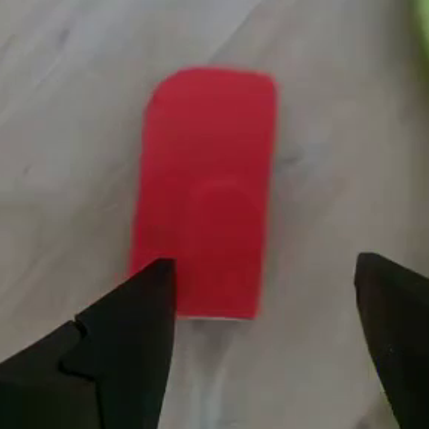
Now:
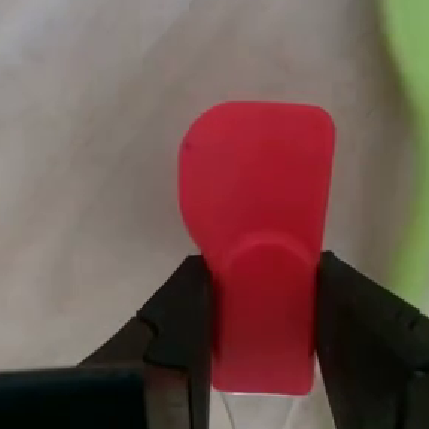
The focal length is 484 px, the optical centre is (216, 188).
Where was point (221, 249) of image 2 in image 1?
moved
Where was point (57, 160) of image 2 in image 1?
[115, 167]
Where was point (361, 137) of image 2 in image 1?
[401, 146]
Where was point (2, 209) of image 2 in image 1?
[59, 217]
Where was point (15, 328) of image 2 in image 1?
hidden
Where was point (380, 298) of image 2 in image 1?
on the gripper
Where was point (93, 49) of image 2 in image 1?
[154, 63]
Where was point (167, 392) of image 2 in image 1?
on the gripper
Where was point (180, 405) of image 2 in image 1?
on the gripper
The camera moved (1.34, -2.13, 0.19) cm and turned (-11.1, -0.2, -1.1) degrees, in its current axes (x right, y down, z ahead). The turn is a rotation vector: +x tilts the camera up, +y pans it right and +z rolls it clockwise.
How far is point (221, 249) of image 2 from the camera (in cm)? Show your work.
Same point in image 1: it moved, so can't triangulate
Depth ≈ 9.3 cm
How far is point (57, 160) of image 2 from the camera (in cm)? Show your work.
Same point in image 1: (115, 167)
Lens distortion: small
With the camera's turn undone = (115, 167) rotated by (11.1, 0.2, 1.1) degrees = (115, 69)
Shift in y = 69 − 160 = -91 px
Pixels from centre = 69 − 188 = -119 px
Depth = (focal length × move down − pixels from centre × move ahead) / shift = (484 × (-2.13) − (-119) × 0.19) / (-91) = (-1030.92 − (-22.61)) / (-91) = -1008.31 / (-91) = 11.1 cm
